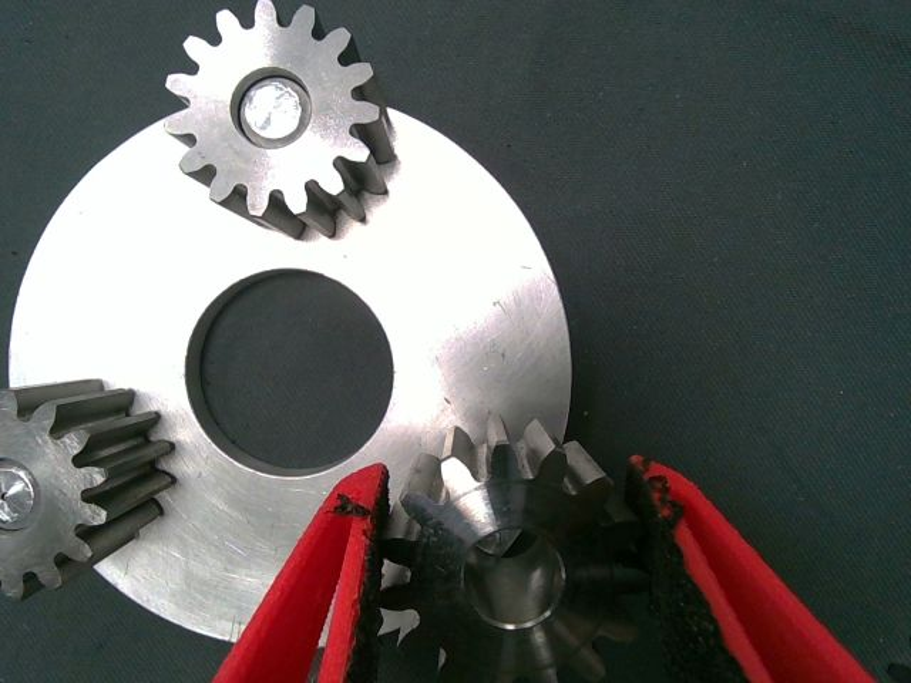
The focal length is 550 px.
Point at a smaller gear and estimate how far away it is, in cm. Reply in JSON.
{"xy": [510, 612], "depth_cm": 8.2}
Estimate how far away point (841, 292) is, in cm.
14.4
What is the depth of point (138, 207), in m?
0.131
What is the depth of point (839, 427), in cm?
14.5
